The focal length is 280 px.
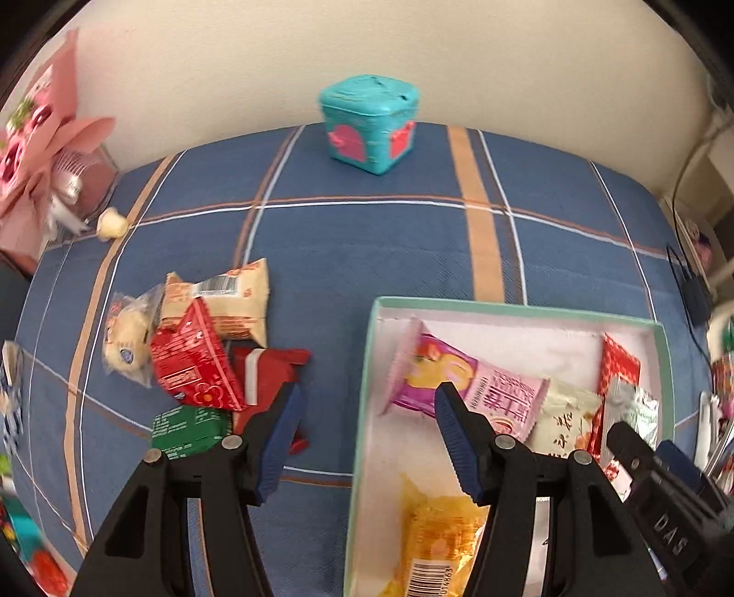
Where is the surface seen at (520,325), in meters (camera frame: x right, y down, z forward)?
(0.116, 0.007, 0.190)

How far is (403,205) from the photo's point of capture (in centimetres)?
23.9

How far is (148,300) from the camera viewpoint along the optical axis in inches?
7.14

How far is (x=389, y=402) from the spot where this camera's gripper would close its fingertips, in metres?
0.034

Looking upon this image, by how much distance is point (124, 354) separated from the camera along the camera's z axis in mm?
157

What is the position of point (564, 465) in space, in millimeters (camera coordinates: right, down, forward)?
(61, 46, 61)

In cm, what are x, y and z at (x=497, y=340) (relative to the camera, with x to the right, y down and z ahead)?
(9.7, 1.8, 19.1)

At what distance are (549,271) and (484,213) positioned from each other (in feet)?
0.261

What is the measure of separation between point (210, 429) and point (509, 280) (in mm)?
245

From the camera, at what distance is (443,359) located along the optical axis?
15.5 centimetres

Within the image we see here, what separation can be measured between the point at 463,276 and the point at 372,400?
11.7cm

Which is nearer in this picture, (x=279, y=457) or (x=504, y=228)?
(x=279, y=457)

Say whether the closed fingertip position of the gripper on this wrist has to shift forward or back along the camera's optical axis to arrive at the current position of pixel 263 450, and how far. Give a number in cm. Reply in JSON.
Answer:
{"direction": "back", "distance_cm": 5.8}

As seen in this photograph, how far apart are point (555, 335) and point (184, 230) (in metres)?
0.366

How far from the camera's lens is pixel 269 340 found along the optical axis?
7.86 inches

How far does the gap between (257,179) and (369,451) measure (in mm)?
281

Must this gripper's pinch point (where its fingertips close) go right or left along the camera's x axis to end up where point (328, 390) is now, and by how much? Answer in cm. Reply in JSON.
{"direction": "left", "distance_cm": 2.5}

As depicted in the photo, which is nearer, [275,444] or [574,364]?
[275,444]

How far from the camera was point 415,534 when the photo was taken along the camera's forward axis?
0.114m

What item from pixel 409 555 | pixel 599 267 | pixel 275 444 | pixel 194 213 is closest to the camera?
pixel 275 444

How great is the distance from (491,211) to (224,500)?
10.80 inches

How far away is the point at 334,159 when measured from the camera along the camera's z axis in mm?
271

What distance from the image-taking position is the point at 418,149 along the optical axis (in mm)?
276

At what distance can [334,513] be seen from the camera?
0.155 m

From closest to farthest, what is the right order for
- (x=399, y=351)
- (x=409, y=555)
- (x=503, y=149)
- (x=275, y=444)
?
(x=275, y=444) → (x=409, y=555) → (x=399, y=351) → (x=503, y=149)

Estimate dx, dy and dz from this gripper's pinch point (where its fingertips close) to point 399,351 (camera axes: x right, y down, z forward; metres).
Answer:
(0.021, -0.013, 0.041)

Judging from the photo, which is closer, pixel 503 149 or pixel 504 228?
pixel 504 228
